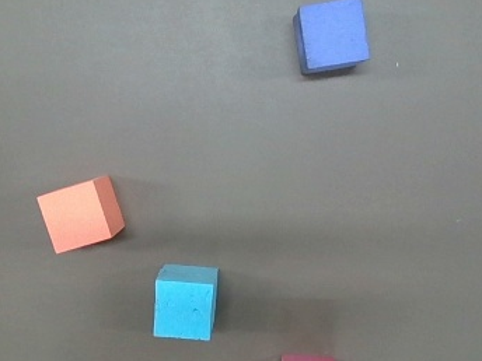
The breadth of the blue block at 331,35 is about 63 millimeters.
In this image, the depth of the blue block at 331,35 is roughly 504 millimeters.
